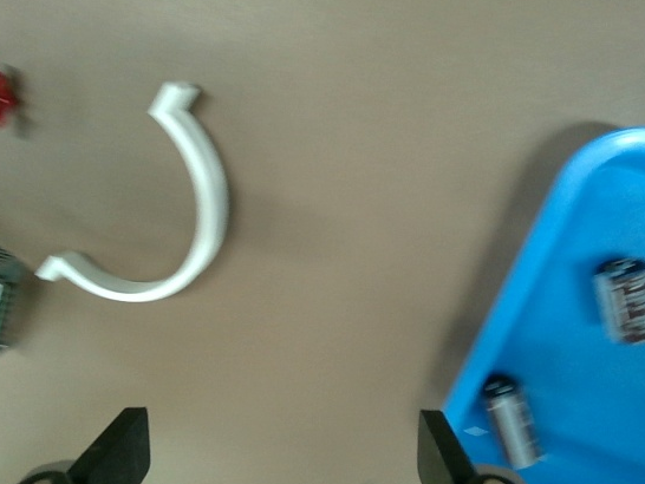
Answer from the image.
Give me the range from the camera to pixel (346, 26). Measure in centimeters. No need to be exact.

29 centimeters

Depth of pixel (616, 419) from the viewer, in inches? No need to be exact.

13 inches

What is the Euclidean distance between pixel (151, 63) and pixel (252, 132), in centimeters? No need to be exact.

8 centimeters

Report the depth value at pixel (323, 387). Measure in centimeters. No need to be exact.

37 centimeters

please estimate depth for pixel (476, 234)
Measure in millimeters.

308 millimeters

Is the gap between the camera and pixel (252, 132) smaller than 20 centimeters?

no

